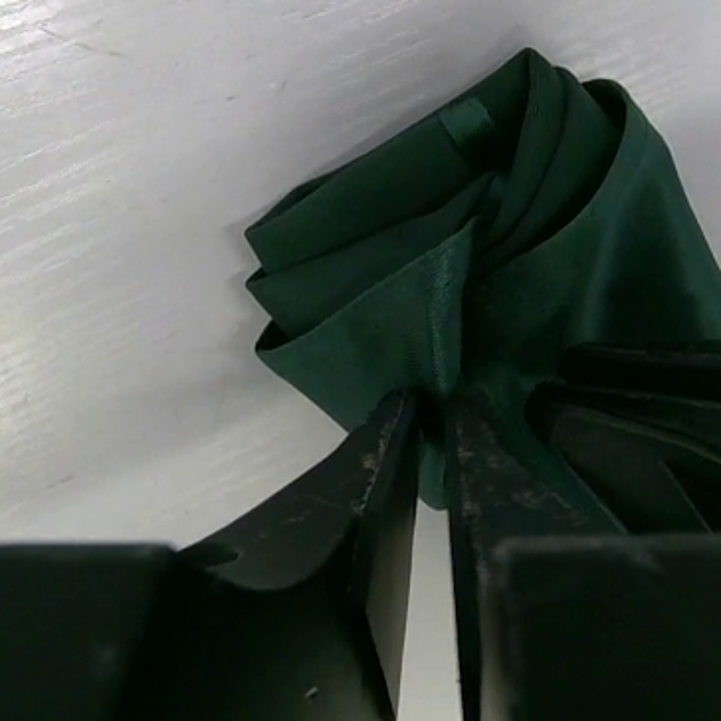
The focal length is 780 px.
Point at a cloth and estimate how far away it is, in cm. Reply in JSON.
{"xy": [519, 228], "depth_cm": 14.9}
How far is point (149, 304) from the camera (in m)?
0.155
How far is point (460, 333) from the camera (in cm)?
14.8
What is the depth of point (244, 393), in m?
0.170
